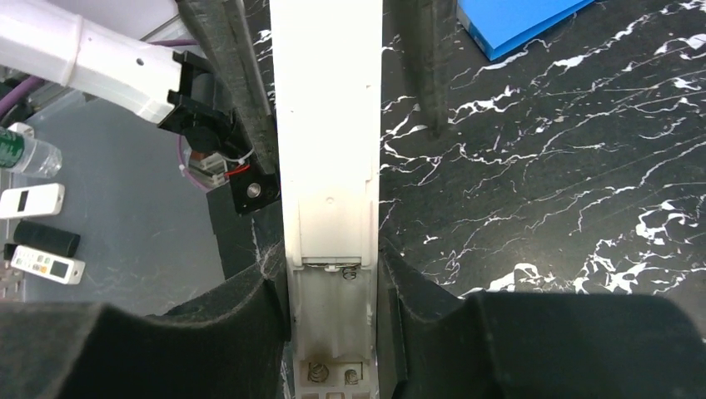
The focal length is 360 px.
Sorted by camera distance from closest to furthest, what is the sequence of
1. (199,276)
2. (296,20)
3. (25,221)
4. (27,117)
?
(296,20), (199,276), (25,221), (27,117)

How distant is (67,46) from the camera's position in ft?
0.972

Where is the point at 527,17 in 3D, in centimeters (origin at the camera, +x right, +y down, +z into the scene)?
(19.3, -20.7, 39.6)

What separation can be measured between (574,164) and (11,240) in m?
0.858

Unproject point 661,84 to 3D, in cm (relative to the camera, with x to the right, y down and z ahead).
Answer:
(30.3, -11.7, 35.1)

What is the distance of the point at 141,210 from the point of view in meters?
0.541

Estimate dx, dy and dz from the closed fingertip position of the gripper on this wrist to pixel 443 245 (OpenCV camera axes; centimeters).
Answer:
(10.2, 2.7, 23.1)

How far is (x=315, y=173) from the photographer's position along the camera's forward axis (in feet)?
0.345

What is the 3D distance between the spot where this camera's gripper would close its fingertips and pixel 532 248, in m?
0.275

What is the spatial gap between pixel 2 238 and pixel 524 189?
837mm

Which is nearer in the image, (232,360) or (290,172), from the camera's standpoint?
(232,360)

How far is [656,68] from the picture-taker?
1.169 ft

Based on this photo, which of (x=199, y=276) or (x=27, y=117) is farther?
(x=27, y=117)

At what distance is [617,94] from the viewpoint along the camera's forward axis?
36.2cm

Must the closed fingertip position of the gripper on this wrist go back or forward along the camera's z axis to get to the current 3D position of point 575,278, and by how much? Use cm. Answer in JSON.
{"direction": "forward", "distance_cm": 18.4}

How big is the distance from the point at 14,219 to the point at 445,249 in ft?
2.404

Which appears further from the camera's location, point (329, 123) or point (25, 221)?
point (25, 221)

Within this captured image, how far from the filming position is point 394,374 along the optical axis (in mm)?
85

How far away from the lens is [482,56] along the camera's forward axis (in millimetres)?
421

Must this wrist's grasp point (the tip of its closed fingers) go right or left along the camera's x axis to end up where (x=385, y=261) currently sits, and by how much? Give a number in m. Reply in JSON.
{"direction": "right", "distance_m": 0.018}

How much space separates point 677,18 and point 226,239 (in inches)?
22.05

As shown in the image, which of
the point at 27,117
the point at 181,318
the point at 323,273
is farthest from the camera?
the point at 27,117

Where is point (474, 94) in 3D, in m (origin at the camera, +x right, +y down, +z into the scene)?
(0.138, -0.125, 0.413)

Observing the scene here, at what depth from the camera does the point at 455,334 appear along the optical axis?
1.74 inches

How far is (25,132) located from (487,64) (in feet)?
2.679

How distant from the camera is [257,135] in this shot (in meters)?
0.104

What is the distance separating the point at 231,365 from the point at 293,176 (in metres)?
0.055
